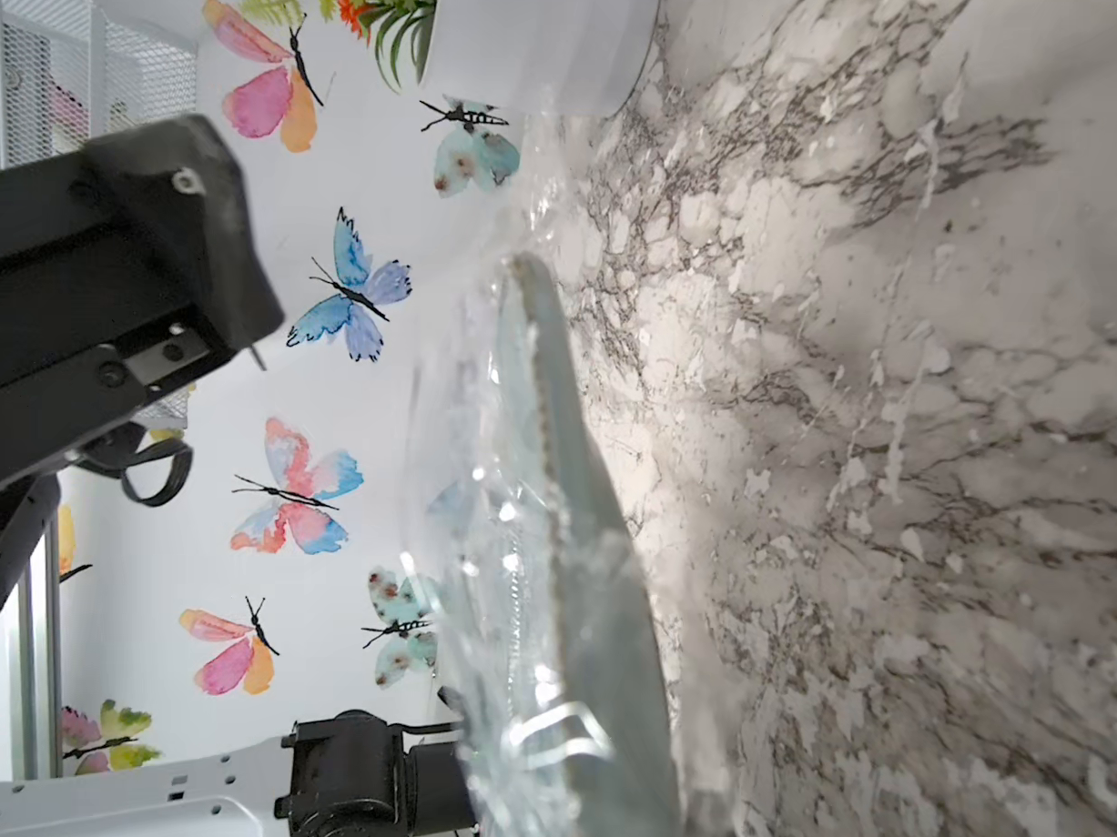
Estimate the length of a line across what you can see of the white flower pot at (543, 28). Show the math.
Real size ≈ 11.7 cm
Edges: (435, 14), (651, 32)
Size in the image = √((651 - 435)² + (32 - 14)²) = 217 px
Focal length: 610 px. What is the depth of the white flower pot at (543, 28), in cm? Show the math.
Depth = focal length · real size / size in the image = 610 · 11.7 / 217 = 32.9 cm
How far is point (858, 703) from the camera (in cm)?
18.4
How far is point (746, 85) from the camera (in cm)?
25.9
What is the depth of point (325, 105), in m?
0.587
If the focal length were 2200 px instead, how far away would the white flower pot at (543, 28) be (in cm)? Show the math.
Depth = focal length · real size / size in the image = 2200 · 11.7 / 217 = 118.6 cm
